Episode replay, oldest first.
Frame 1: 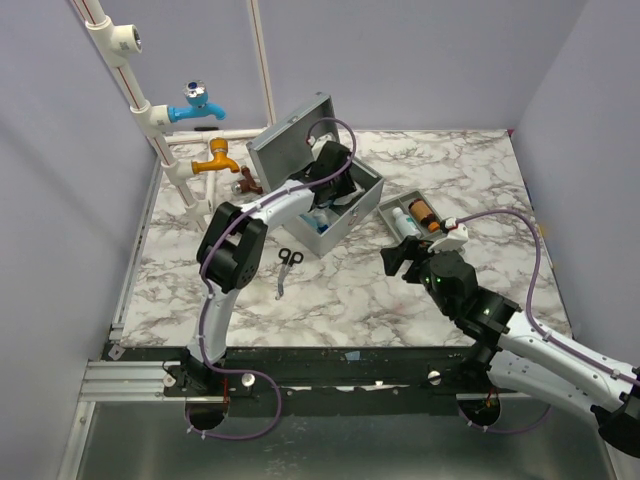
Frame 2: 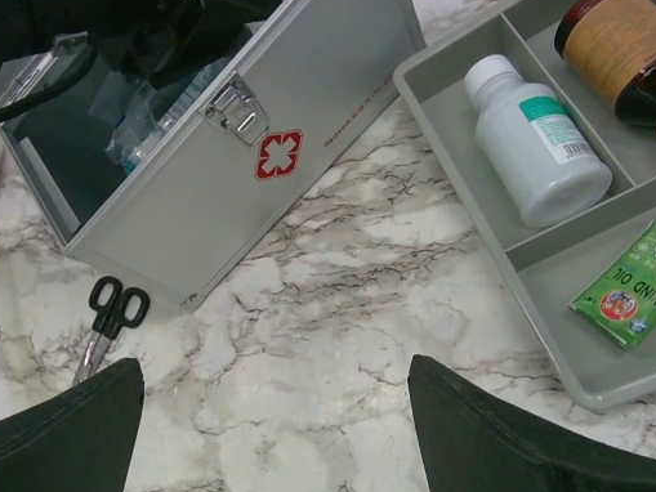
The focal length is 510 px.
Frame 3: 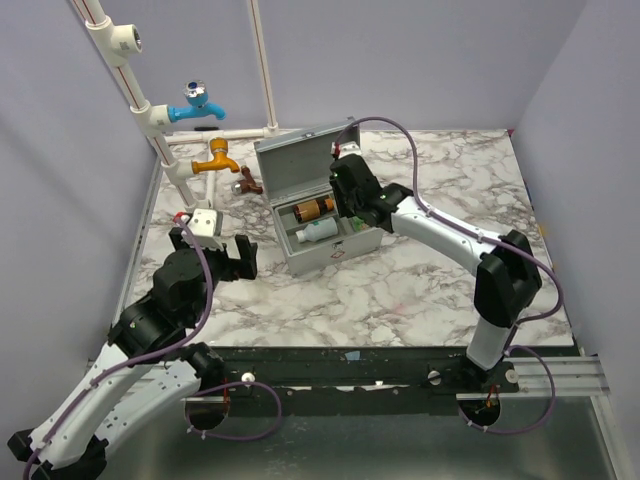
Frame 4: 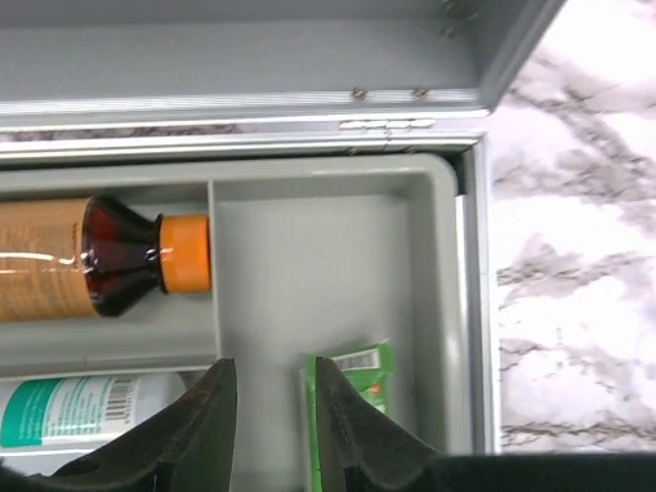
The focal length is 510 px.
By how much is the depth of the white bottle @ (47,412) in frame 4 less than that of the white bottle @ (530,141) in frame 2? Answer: 3.6 inches
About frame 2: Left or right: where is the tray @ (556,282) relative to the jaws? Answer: right
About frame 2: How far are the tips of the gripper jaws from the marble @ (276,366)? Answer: 7.6 inches
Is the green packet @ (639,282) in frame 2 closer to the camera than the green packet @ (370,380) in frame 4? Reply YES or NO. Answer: NO
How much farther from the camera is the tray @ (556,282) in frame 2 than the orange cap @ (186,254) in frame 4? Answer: 4.0 inches
